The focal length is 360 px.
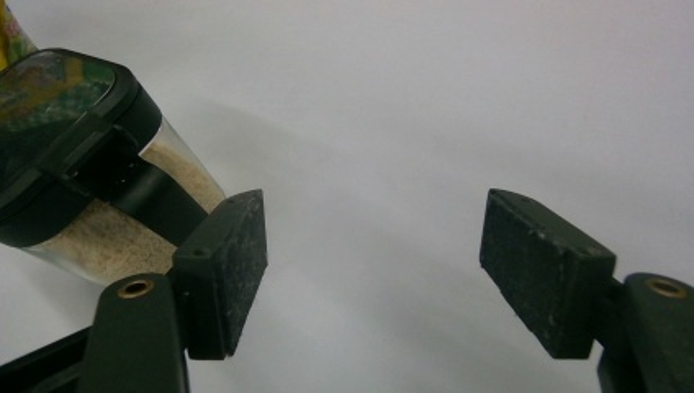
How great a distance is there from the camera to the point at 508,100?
0.21 m

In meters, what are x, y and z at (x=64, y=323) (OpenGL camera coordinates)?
(-0.143, -0.065, -0.179)

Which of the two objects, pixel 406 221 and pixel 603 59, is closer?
pixel 406 221

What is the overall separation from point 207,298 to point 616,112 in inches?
8.54

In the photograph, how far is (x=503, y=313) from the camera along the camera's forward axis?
14.3 centimetres

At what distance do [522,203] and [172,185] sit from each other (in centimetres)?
11.2

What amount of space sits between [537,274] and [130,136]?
12.5cm

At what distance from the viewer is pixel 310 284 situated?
16.6 centimetres

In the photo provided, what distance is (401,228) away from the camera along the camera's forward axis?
17.4 centimetres

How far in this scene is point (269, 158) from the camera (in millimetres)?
216

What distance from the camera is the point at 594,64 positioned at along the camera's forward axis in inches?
8.20

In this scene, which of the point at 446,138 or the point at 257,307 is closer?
the point at 257,307

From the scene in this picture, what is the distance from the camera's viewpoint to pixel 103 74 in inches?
5.34

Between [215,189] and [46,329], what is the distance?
11.1cm

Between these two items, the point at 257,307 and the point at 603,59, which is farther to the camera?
the point at 603,59

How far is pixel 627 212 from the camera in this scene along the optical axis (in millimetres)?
157

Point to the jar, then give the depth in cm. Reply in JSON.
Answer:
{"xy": [90, 164], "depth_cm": 10.9}

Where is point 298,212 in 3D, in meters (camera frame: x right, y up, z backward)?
(-0.025, -0.008, -0.191)
